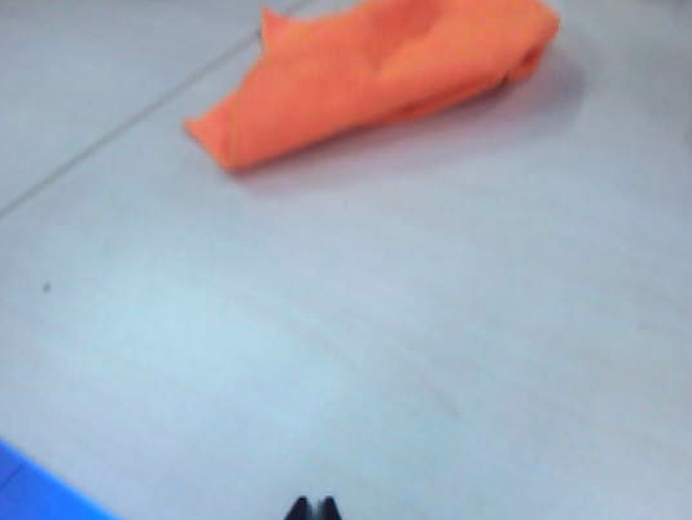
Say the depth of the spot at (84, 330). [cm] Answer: 26.9
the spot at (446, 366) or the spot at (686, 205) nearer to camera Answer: spot at (446, 366)
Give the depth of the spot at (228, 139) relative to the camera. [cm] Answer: 34.1
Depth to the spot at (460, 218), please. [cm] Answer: 30.9
